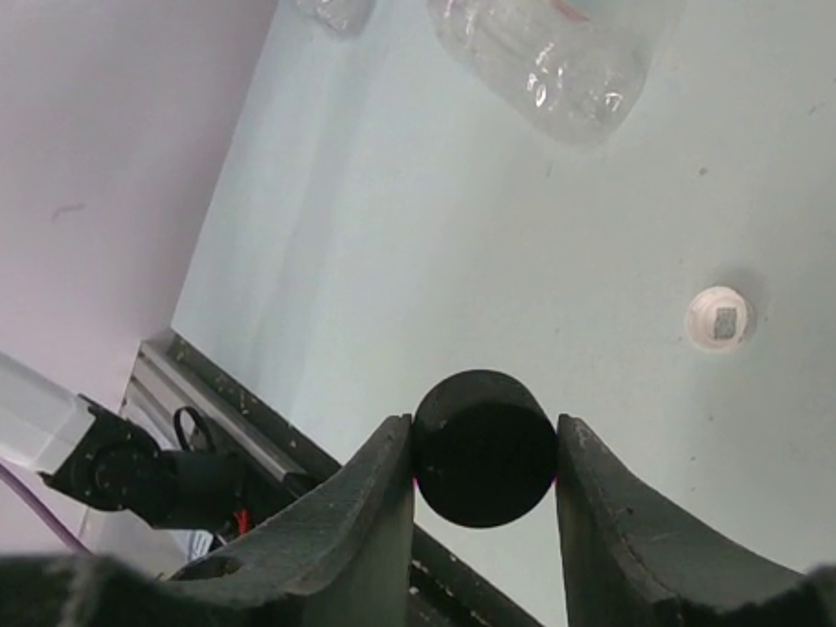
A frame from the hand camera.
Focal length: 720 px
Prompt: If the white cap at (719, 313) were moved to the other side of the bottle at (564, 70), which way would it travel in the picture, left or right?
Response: left

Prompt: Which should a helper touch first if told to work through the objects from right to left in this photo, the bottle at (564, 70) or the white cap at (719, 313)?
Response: the white cap

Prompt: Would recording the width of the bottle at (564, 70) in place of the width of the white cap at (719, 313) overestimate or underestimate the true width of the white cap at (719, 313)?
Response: overestimate

